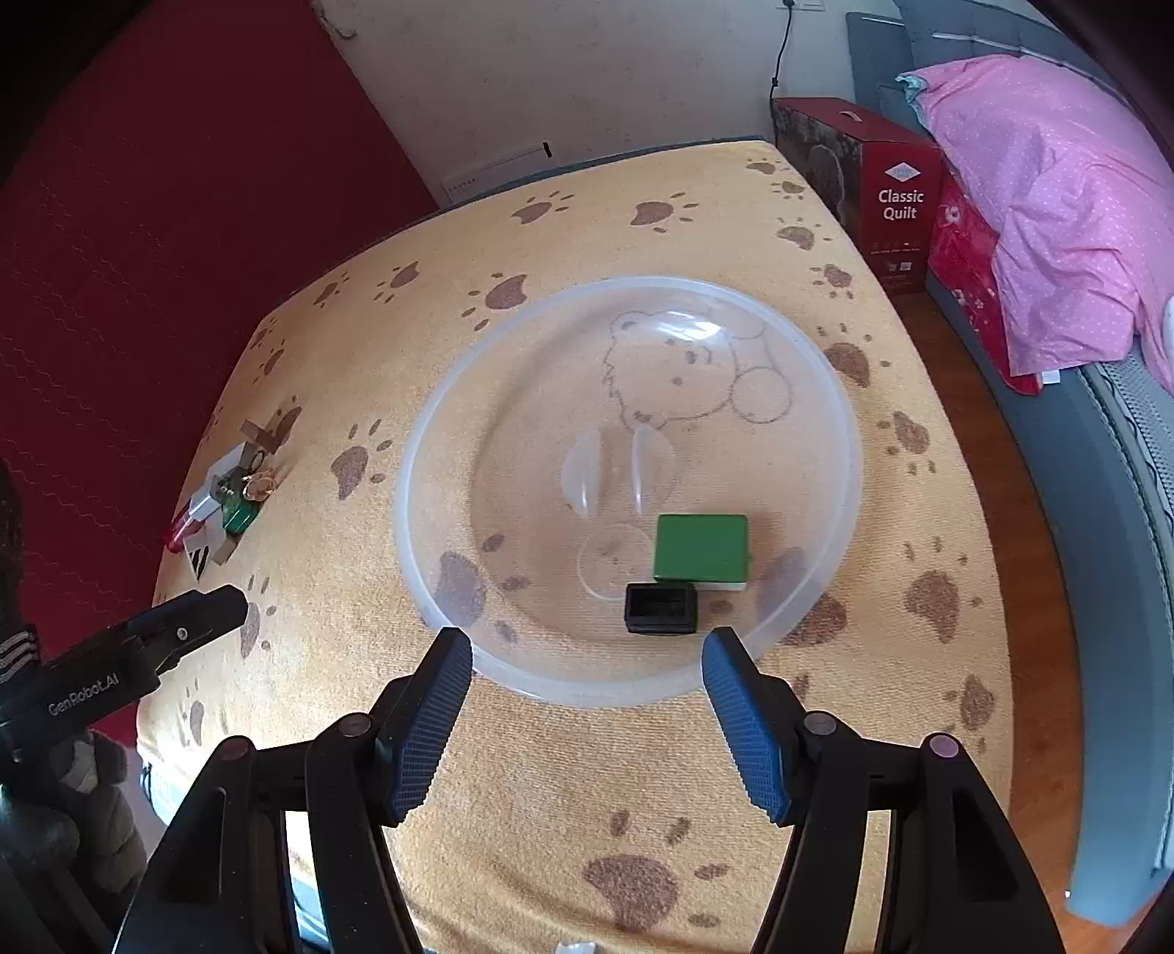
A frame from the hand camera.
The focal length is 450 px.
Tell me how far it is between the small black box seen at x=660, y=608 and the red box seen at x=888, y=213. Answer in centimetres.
126.1 cm.
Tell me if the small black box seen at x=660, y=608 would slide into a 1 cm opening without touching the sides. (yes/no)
No.
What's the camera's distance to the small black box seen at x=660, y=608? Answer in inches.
6.9 in.
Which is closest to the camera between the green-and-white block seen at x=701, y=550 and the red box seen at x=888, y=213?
The green-and-white block.
